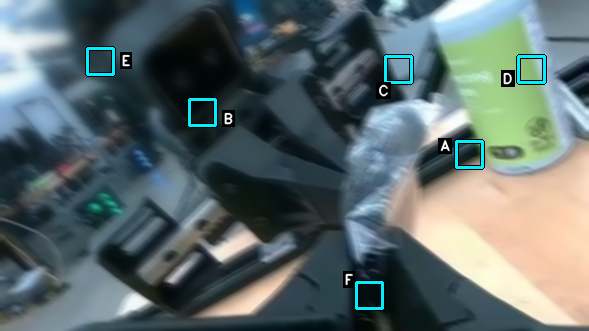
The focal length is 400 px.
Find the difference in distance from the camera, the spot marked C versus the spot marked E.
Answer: The spot marked C sits 67.5 centimetres further back.
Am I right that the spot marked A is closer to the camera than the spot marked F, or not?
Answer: No.
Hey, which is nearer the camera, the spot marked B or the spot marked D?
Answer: Pretty sure it's the spot marked B.
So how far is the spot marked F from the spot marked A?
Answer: Best guess: 52.1 centimetres.
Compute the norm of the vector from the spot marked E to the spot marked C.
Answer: ~77.9 centimetres
